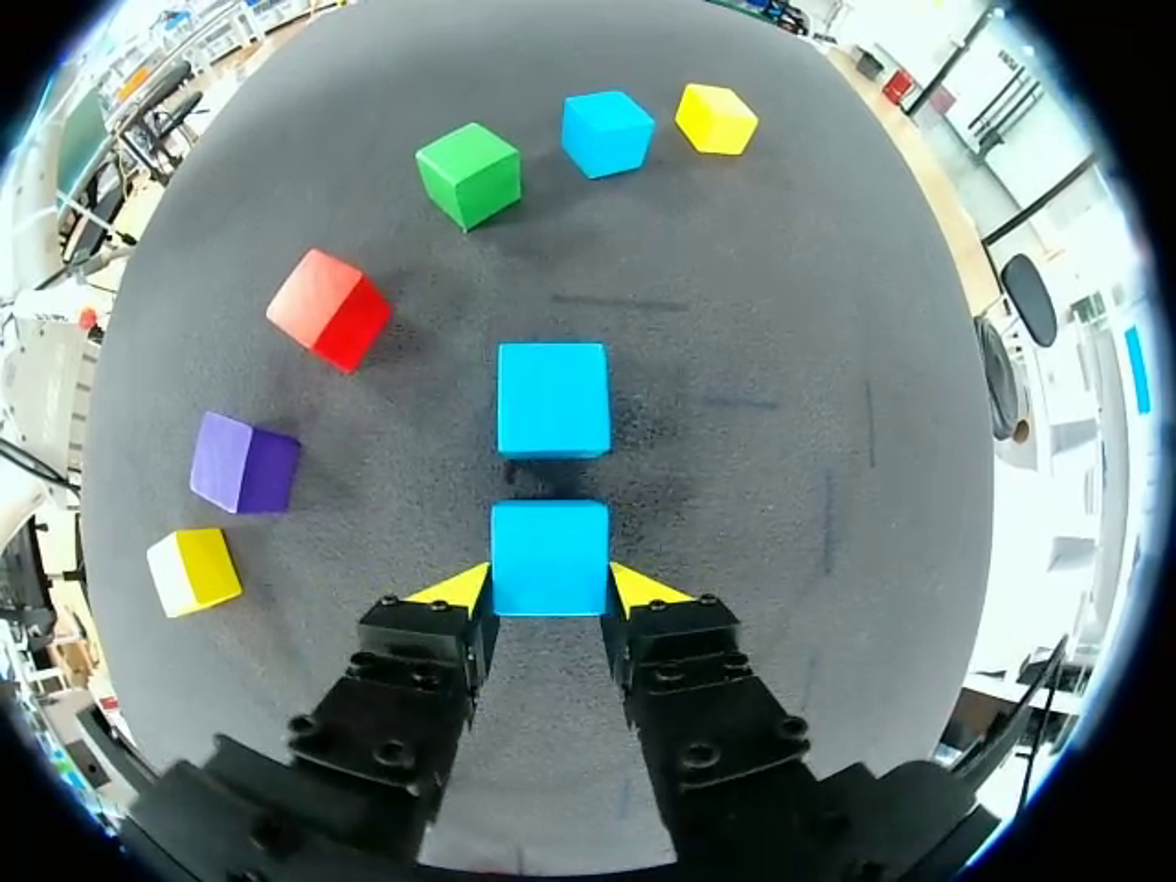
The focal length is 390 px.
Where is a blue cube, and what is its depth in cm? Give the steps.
Location: (548, 557)
Endpoints: (491, 558), (609, 558)
Size in the image = 609 - 491 = 118 px
Physical size ≈ 3.0 cm
Distance from the camera = focal length · physical size / size in the image = 390 · 3.0 / 118 = 9.9 cm
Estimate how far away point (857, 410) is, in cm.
14.2
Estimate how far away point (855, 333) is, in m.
0.15
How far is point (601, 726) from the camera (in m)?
0.12
